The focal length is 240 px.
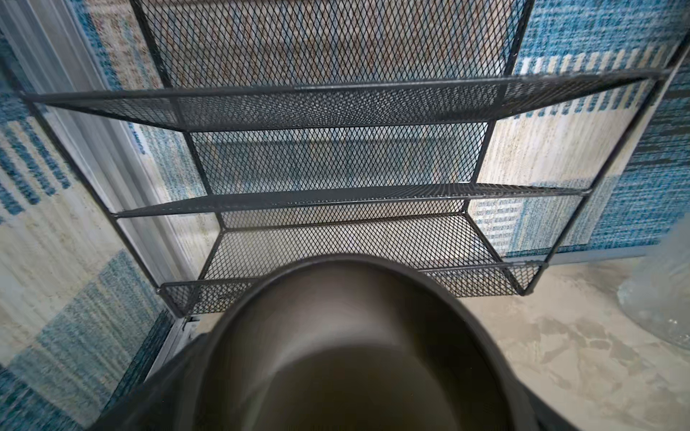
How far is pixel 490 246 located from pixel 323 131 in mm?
221

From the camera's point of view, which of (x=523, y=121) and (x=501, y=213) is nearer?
(x=523, y=121)

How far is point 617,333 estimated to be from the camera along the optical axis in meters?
0.264

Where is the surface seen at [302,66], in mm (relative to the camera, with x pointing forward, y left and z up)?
(241, 29, 132)

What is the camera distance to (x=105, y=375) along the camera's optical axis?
25.7 cm

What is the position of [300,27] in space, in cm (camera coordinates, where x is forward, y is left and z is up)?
(22.5, 2.9, 15.7)

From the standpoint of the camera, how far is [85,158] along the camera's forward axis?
240mm

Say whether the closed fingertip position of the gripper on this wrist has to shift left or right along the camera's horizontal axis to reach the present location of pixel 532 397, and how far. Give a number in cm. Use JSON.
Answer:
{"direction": "right", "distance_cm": 5.4}

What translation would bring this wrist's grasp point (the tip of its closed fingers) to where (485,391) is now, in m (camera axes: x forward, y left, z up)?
(-0.030, -0.042, 0.005)

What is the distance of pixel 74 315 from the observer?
0.229m

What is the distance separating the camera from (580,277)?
12.85 inches

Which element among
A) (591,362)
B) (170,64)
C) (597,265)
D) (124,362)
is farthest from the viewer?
(597,265)

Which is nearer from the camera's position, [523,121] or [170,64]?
[170,64]

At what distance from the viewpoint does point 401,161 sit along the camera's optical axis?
29.4cm

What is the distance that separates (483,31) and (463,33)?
0.073 ft

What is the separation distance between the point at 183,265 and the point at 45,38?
0.843 feet

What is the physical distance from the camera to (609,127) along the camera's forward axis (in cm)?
30.2

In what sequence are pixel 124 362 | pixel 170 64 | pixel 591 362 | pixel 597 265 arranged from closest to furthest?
pixel 170 64, pixel 591 362, pixel 124 362, pixel 597 265

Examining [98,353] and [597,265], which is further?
[597,265]

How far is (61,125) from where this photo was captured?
218 millimetres

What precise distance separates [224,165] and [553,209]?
18.04 inches

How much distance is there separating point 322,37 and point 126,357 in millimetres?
396

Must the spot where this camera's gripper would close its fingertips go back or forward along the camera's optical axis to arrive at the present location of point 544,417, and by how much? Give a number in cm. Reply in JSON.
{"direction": "back", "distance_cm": 3.5}

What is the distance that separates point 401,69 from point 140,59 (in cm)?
25.4

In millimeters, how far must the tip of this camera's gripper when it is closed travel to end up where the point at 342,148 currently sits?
222

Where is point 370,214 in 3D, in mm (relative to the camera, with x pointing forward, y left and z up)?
(320, -51, -7)

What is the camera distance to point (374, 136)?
0.279m
